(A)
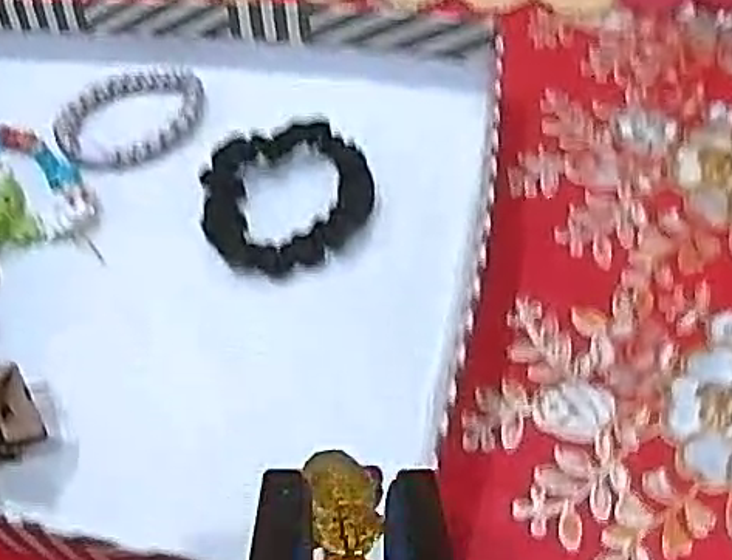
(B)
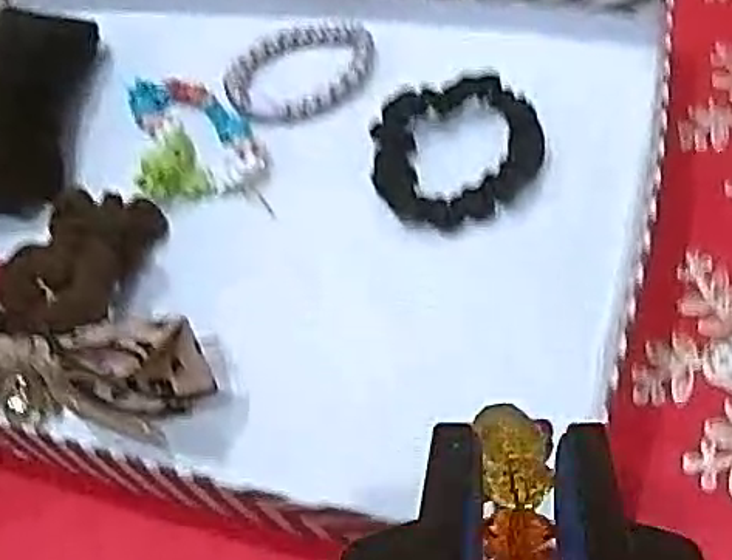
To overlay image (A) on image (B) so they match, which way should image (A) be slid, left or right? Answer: right
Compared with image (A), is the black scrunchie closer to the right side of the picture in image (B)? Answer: yes
